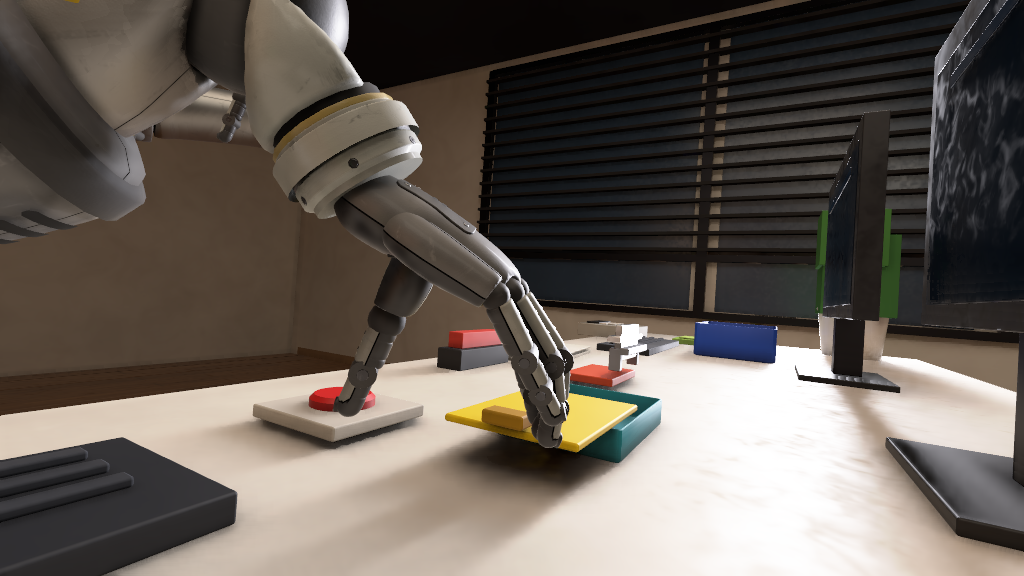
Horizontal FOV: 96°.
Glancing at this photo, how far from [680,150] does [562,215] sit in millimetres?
1016

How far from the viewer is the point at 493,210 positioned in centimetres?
413.8

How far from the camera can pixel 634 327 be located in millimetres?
756

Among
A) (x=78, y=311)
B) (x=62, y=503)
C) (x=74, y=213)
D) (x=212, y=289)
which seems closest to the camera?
(x=74, y=213)

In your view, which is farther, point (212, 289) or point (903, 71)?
point (212, 289)

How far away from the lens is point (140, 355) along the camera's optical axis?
421.7cm

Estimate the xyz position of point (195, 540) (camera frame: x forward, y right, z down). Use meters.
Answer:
(0.230, -0.158, 0.126)

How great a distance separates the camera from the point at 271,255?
5256mm

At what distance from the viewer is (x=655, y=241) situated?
344.0cm

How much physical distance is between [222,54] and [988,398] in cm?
124.3

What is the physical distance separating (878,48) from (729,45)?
867 millimetres

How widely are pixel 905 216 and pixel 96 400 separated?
519.2 cm

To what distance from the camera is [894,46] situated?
109.72 inches

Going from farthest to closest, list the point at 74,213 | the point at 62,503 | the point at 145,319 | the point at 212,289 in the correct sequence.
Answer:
1. the point at 212,289
2. the point at 145,319
3. the point at 62,503
4. the point at 74,213

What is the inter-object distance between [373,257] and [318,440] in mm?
4733

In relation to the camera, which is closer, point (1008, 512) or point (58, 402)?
point (1008, 512)

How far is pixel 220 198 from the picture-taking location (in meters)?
4.75

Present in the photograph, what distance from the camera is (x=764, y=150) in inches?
122.37

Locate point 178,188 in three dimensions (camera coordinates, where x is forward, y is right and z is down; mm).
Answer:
(4414, -3196, -953)

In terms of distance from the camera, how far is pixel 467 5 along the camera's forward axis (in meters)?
3.41

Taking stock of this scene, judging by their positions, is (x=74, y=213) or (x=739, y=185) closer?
(x=74, y=213)

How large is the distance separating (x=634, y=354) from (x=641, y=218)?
2.85m

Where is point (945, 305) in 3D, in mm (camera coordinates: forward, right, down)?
(528, 497, 20)
